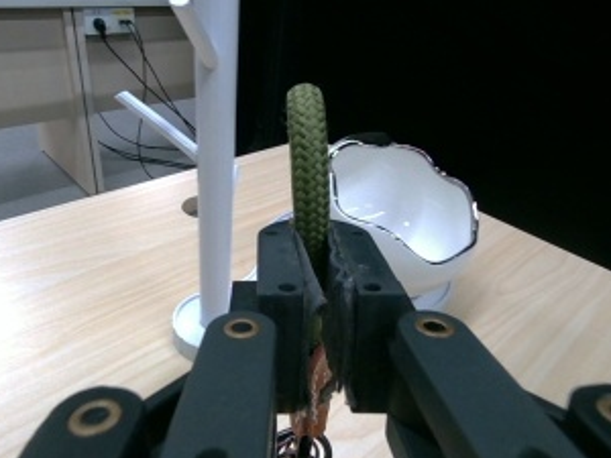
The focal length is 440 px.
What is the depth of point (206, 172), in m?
0.240
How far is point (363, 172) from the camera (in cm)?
37.1
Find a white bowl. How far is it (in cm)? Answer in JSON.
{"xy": [396, 198], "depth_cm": 38.3}
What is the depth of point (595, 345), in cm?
33.7
